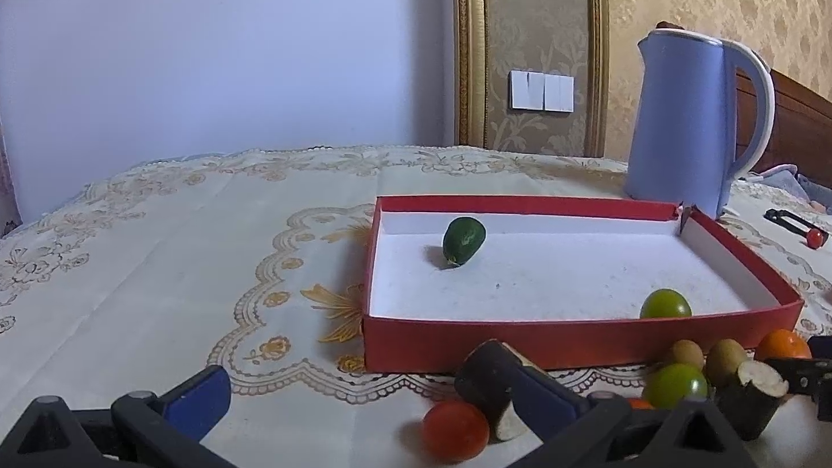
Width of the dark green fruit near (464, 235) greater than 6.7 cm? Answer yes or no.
No.
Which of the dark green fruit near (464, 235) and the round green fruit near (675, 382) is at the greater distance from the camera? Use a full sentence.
Seen from the camera, of the dark green fruit near (464, 235) and the round green fruit near (675, 382) the further one is the dark green fruit.
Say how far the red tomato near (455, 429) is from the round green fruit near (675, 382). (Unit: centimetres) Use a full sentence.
Measured in 3D, the distance from the red tomato near (455, 429) to the round green fruit near (675, 382) is 10.8 cm.
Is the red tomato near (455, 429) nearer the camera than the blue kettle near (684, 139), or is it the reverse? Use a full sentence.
Comparing how far the red tomato near (455, 429) and the blue kettle near (684, 139) are from the camera, the nearer is the red tomato.
